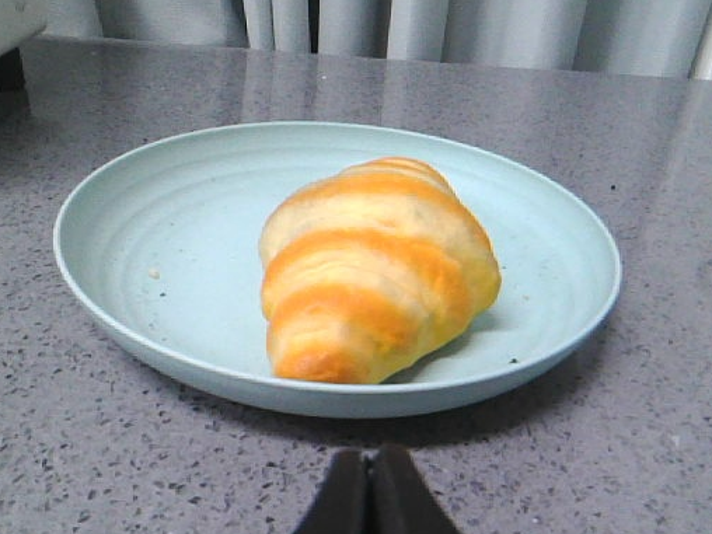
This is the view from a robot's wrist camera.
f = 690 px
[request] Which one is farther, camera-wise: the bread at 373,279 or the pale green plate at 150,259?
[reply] pale green plate
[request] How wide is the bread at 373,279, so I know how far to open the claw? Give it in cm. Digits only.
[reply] 7.8
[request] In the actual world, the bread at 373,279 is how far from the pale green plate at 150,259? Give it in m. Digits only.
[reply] 0.104
